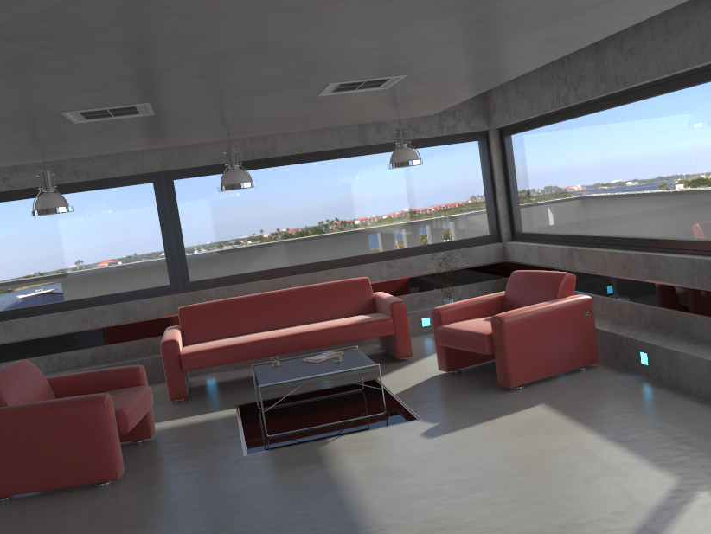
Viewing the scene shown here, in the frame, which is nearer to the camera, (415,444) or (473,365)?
(415,444)

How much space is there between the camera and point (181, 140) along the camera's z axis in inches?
308

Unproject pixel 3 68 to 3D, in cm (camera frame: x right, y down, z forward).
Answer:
(-162, -91, 358)

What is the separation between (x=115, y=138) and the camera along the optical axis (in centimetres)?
685

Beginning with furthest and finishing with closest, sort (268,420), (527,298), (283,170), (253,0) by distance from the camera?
(283,170)
(527,298)
(268,420)
(253,0)

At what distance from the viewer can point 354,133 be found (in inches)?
381

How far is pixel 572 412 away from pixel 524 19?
3.05 m

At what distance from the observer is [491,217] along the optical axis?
10209mm

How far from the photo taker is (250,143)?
944cm

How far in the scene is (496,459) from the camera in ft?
16.5

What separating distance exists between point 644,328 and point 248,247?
193 inches

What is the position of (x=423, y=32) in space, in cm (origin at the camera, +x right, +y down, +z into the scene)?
(36, -124, 405)

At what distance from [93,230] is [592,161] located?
19.1 ft

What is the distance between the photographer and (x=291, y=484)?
513cm

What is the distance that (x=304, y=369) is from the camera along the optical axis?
664cm

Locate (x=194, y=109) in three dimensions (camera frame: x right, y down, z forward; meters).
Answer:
(-1.20, -1.17, 5.74)

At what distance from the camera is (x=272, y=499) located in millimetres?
4904

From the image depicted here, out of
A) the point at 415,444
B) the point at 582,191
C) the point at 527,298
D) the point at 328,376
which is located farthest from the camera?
the point at 582,191

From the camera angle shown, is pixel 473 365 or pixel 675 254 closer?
pixel 675 254

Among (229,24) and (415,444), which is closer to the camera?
(229,24)

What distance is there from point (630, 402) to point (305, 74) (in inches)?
135

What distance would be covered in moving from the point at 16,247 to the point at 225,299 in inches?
102

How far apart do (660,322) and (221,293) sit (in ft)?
16.9
